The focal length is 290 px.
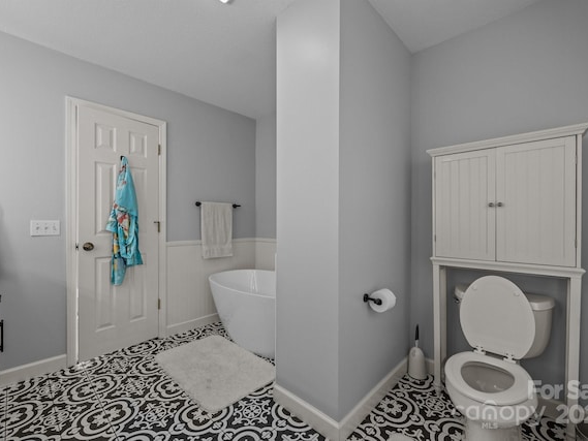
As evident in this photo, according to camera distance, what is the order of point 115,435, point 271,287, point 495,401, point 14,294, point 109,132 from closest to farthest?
point 495,401 < point 115,435 < point 14,294 < point 109,132 < point 271,287

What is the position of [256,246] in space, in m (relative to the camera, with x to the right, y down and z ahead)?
(-0.49, 0.34, 3.86)

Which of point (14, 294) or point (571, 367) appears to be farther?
point (14, 294)

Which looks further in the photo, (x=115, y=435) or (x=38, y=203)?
(x=38, y=203)

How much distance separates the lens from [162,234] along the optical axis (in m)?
2.97

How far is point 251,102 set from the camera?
3271mm

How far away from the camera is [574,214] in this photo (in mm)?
1449

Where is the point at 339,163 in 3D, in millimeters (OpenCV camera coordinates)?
(246, -306, 1551)

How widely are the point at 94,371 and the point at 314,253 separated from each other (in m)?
2.07

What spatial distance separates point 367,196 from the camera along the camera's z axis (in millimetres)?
1783

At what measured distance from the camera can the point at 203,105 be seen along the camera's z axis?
10.7ft

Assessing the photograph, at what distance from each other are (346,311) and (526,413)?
90cm

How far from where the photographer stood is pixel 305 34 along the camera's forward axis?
170 centimetres

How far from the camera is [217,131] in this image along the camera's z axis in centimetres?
341

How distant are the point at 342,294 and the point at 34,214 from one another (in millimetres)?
2366

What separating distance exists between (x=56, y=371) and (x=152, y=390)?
0.90m

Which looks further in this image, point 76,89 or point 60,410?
point 76,89

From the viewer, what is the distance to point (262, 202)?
3792 mm

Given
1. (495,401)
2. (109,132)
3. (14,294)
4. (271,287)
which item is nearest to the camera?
(495,401)

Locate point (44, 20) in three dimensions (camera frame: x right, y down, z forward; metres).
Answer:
(-1.66, -1.34, 1.99)

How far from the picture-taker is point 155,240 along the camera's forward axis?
2.94 metres

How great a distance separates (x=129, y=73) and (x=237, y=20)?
136cm

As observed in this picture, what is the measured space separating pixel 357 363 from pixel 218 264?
2.17 meters
